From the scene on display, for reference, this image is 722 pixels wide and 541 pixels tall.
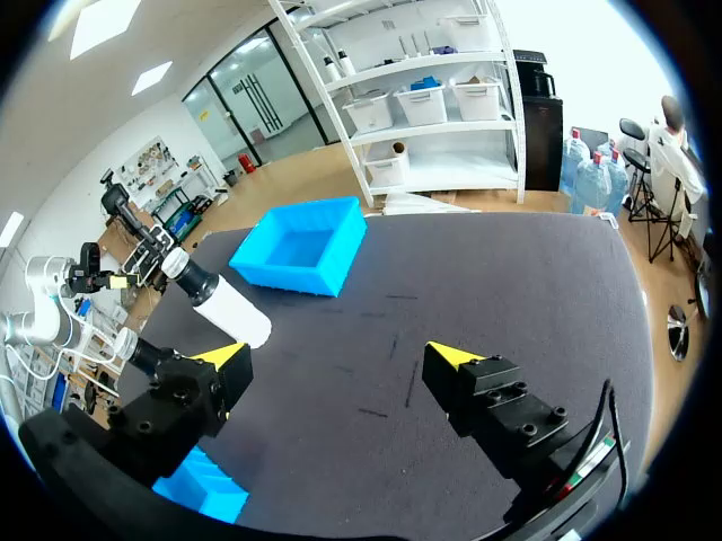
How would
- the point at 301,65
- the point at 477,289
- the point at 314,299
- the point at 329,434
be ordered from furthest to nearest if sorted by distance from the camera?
the point at 301,65
the point at 314,299
the point at 477,289
the point at 329,434

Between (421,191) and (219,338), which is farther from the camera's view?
(421,191)

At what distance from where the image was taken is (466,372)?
6.9cm

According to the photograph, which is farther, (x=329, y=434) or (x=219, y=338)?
(x=219, y=338)

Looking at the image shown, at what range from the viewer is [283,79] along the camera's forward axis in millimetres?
2611

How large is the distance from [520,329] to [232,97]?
14.958ft

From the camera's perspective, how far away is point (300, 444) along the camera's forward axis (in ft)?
0.744

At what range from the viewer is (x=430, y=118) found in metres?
1.101

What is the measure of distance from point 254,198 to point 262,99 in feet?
5.659

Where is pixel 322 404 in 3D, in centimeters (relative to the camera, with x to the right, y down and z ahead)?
(-3.2, 17.6, 26.0)

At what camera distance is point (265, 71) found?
2.538 m

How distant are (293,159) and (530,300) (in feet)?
12.785

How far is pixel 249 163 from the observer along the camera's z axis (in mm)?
3912

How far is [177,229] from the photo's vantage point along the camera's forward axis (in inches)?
126.14

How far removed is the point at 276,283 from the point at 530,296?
0.404 m

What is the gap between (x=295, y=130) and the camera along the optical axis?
131.28 inches

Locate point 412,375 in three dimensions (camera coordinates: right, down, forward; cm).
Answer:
(7.5, 13.0, 24.7)

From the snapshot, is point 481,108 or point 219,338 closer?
point 219,338

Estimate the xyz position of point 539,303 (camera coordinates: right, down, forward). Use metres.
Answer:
(0.248, 0.052, 0.231)

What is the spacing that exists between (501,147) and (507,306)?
5.654 ft

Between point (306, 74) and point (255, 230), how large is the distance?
3.249 meters

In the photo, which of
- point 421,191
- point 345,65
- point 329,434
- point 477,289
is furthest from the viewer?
point 421,191

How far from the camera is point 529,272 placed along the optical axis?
264mm
